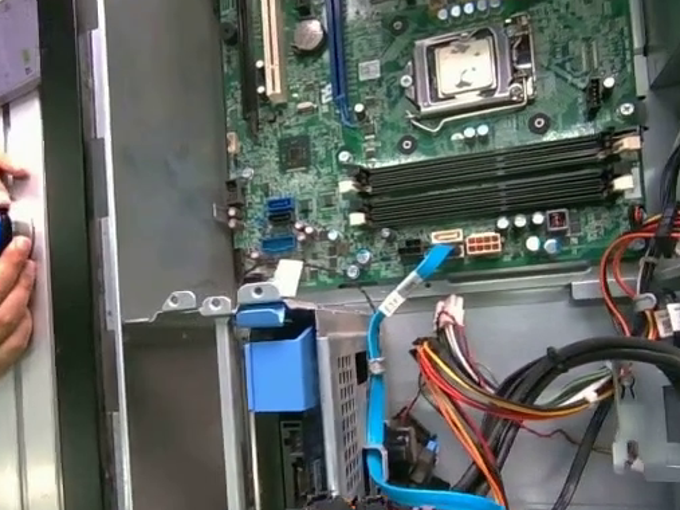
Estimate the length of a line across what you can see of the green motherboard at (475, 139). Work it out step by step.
True size ≈ 24.4 cm
Endpoints: (227, 139), (639, 139)
Size in pixels = 639 - 227 = 412 px
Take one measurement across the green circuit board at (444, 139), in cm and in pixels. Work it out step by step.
True size ≈ 21.5 cm
Endpoints: (227, 139), (576, 139)
Size in pixels = 576 - 227 = 349 px
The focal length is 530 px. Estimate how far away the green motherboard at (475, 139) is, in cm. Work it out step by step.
Distance from the camera = focal length * true size / size in pixels = 530 * 24.4 / 412 = 31.4 cm
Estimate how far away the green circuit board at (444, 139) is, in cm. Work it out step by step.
Distance from the camera = focal length * true size / size in pixels = 530 * 21.5 / 349 = 32.7 cm
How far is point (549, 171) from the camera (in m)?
0.298
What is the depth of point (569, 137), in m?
0.299
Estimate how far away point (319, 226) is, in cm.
34.3
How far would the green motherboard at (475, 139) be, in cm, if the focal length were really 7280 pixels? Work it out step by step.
Distance from the camera = focal length * true size / size in pixels = 7280 * 24.4 / 412 = 431.1 cm
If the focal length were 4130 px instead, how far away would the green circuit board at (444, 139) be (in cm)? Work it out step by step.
Distance from the camera = focal length * true size / size in pixels = 4130 * 21.5 / 349 = 254.4 cm
